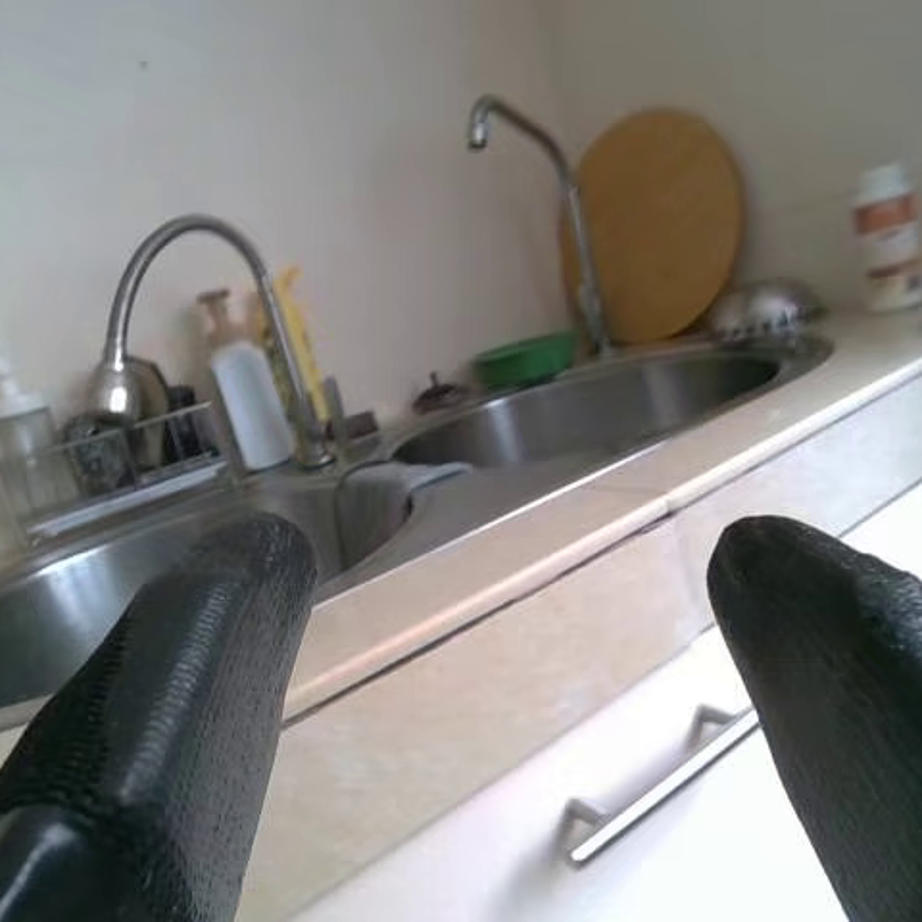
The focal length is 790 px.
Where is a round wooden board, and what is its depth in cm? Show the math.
Location: (659, 181)
Opposite edges: (646, 113), (688, 326)
Apparent size = √((688 − 646)² + (326 − 113)²) = 217 px
Physical size ≈ 26.1 cm
Depth = focal length × physical size ÷ apparent size = 790 × 26.1 ÷ 217 = 95.0 cm
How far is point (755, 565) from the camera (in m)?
0.09
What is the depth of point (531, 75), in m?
1.02
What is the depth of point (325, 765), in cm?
29.9
